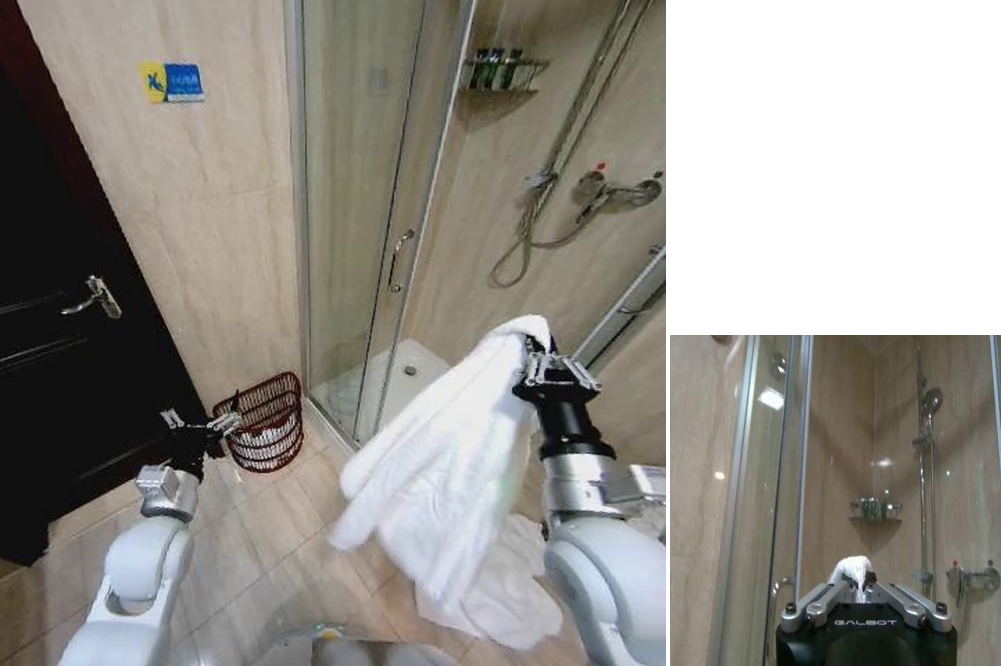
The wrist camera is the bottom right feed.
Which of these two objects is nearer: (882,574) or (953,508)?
(953,508)

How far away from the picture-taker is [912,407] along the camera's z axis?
1.36 metres

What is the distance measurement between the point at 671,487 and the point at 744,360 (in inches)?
20.40

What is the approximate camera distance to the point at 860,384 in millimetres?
1584

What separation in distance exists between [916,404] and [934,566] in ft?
2.40

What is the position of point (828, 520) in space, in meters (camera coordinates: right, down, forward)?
(-0.037, 0.082, 1.267)

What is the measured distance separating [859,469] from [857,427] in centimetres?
21.6

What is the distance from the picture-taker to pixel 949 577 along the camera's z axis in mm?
1060

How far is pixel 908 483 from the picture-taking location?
133.2cm

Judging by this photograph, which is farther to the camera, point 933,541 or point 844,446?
point 844,446

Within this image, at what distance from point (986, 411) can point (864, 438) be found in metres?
0.73

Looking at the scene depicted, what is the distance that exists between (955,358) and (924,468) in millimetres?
464

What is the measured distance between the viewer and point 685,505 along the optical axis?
83.4cm

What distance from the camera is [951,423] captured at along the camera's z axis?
3.763 feet

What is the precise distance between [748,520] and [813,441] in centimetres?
49.8

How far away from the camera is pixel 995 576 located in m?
0.90

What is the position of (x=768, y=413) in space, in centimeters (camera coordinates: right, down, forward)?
(-31.0, -30.6, 106.2)

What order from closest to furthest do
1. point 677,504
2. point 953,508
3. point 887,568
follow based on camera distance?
1. point 677,504
2. point 953,508
3. point 887,568

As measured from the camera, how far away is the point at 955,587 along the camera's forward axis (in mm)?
1030

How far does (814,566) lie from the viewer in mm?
1172

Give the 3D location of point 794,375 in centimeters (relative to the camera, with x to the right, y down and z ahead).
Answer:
(-11.3, -26.3, 63.7)

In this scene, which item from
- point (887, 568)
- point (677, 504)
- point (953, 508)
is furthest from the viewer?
point (887, 568)

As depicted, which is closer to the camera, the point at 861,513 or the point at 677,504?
the point at 677,504
